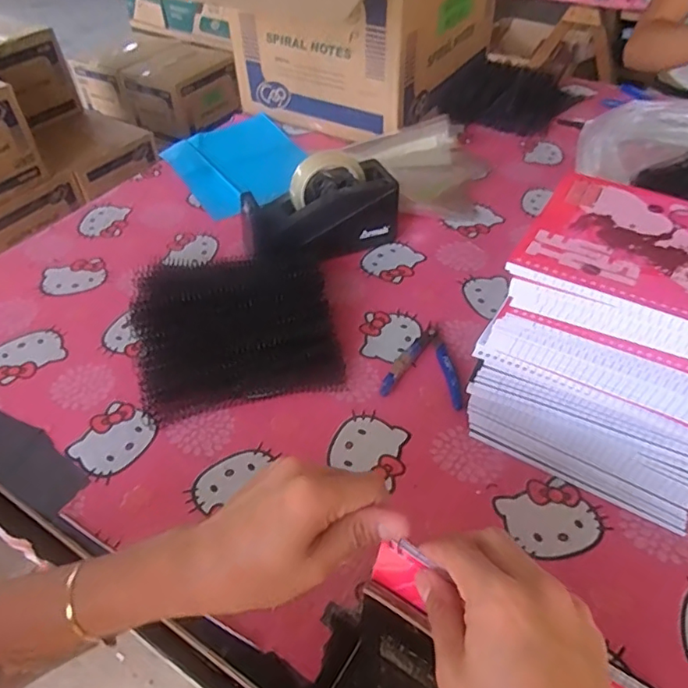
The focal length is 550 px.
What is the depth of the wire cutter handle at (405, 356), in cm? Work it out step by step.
Endpoints: (435, 326), (379, 392)
True size ≈ 9.4 cm
Apparent size = sqrt((435 - 379)^2 + (392 - 326)^2) = 87 px
Distance = focal length * true size / apparent size = 550 * 9.4 / 87 = 59.4 cm
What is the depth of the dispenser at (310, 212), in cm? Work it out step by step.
Endpoints: (241, 206), (398, 206)
True size ≈ 20.2 cm
Apparent size = 398 - 241 = 157 px
Distance = focal length * true size / apparent size = 550 * 20.2 / 157 = 70.8 cm
